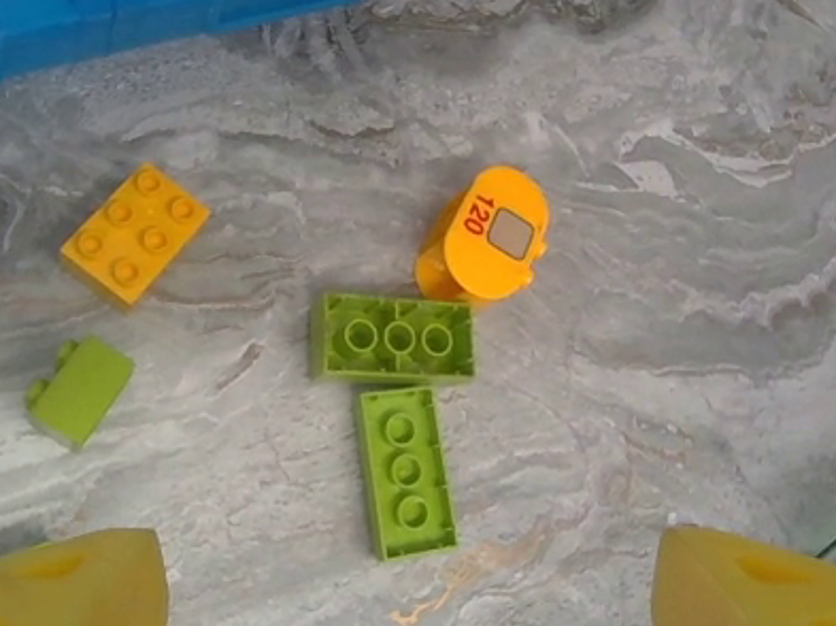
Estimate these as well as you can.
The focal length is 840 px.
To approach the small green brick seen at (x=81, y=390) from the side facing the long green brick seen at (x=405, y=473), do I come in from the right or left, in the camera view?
right
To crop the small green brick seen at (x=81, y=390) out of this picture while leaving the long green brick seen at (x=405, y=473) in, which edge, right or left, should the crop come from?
left
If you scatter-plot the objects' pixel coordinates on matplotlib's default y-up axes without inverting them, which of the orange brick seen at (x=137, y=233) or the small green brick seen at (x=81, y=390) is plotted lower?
the orange brick
